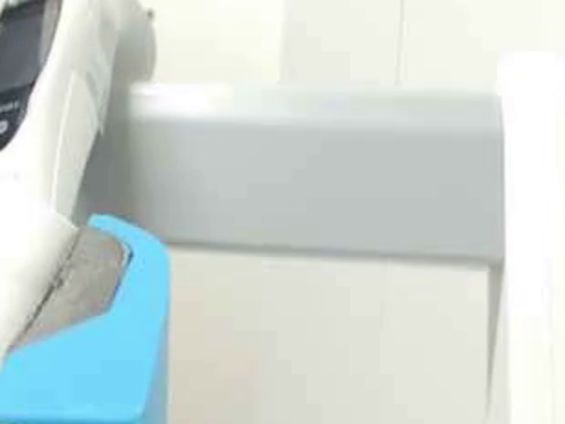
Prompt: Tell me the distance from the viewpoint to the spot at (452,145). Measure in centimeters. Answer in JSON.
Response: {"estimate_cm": 23.6}

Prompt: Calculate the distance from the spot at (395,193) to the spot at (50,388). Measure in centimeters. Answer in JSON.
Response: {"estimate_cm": 16.6}

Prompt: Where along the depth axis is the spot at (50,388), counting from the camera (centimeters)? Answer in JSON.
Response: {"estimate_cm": 8.2}

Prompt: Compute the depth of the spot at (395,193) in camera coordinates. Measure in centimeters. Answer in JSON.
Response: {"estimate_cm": 23.6}

